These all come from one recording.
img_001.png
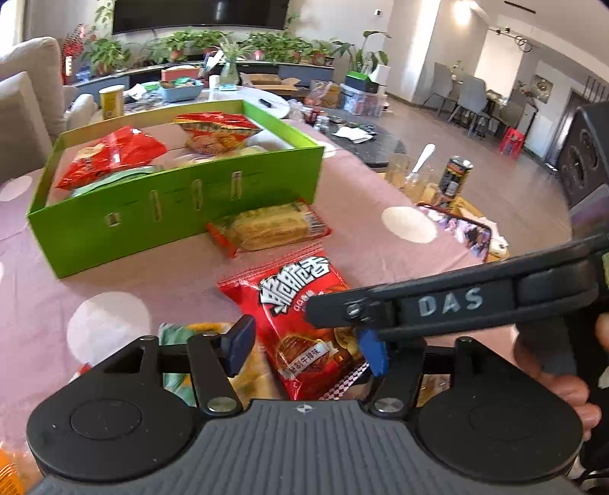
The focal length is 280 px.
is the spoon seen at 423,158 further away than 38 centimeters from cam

Yes.

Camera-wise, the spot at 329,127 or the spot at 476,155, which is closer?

The spot at 329,127 and the spot at 476,155 differ in depth, and the closer of them is the spot at 329,127.

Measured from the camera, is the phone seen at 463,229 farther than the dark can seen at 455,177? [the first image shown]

No.

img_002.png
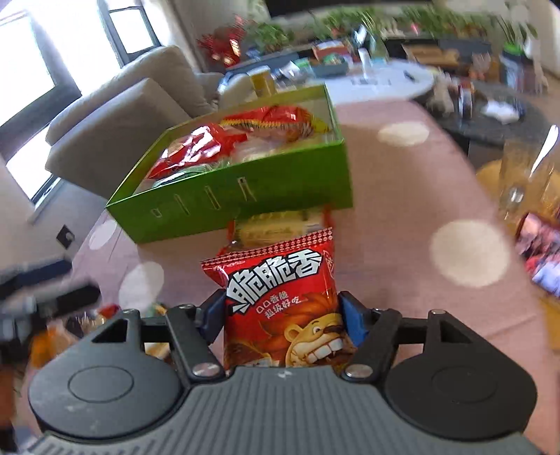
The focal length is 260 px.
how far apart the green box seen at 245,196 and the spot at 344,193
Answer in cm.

A straight line from the green box seen at 245,196 to the spot at 344,193 would be 8.9 centimeters long.

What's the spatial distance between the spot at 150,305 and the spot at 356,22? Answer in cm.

Measured in 3D, the distance from the spot at 150,305 to the spot at 356,22 is 251.0 centimeters.

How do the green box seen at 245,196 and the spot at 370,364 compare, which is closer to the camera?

Of the green box seen at 245,196 and the spot at 370,364, the lower depth value goes to the spot at 370,364.

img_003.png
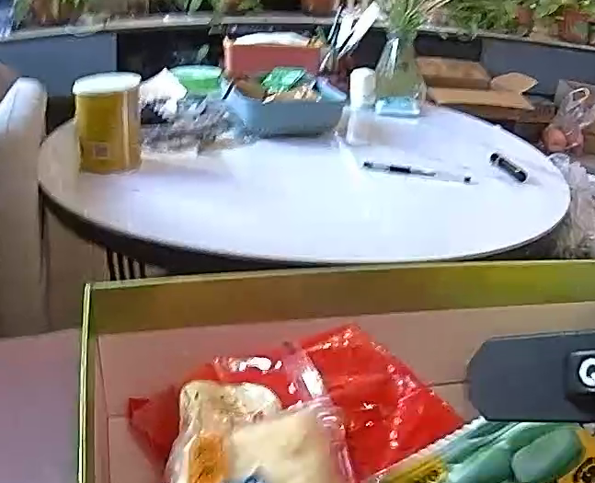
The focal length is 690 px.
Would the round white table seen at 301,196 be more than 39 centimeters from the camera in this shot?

Yes.

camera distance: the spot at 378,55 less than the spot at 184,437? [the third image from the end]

No.

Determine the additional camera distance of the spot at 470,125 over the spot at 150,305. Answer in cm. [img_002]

The extra depth of the spot at 470,125 over the spot at 150,305 is 36.1 centimeters.

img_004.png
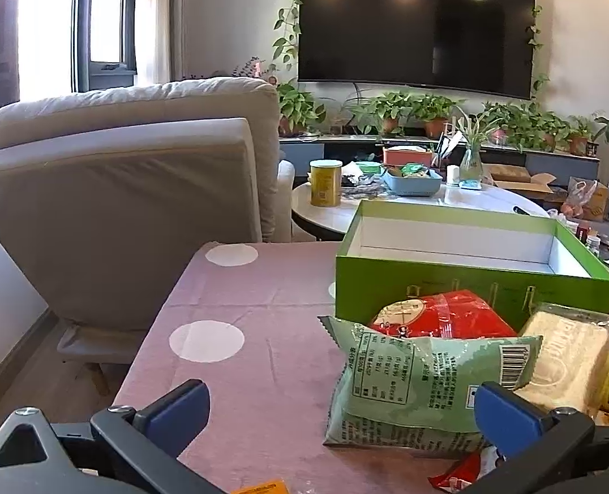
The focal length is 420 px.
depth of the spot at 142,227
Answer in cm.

From the lens, the spot at 142,227 is about 68.3 centimeters away.

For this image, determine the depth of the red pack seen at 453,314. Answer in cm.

The depth of the red pack seen at 453,314 is 29.0 centimeters.

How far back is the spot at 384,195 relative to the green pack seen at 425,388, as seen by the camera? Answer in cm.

The front-to-back separation from the green pack seen at 425,388 back to the spot at 384,195 is 101.3 centimeters.

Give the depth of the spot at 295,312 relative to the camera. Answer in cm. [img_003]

Seen from the camera, the spot at 295,312 lies at a depth of 28.6 centimeters.

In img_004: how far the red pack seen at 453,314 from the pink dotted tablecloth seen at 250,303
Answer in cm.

The red pack seen at 453,314 and the pink dotted tablecloth seen at 250,303 are 21.8 centimeters apart.

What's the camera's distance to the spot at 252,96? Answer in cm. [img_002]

From the lens, the spot at 252,96 is about 95.5 centimeters away.

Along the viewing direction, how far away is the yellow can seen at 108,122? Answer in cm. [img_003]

The estimated depth of the yellow can seen at 108,122 from the camera is 83.7 centimeters.

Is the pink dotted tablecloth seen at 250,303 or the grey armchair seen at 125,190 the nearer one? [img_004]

Out of the pink dotted tablecloth seen at 250,303 and the grey armchair seen at 125,190, closest to the camera is the pink dotted tablecloth.

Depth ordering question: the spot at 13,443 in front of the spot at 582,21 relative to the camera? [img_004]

Yes.

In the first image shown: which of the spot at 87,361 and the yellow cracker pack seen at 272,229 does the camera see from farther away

Comparing how far the spot at 87,361 and the yellow cracker pack seen at 272,229 are from the camera, the farther is the yellow cracker pack seen at 272,229.

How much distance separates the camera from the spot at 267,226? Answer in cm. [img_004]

From where the picture was taken, the spot at 267,226 is about 86.0 centimeters away.

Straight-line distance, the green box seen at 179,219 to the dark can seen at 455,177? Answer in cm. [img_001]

Taking depth into account, the green box seen at 179,219 and the dark can seen at 455,177 are 50.5 centimeters apart.

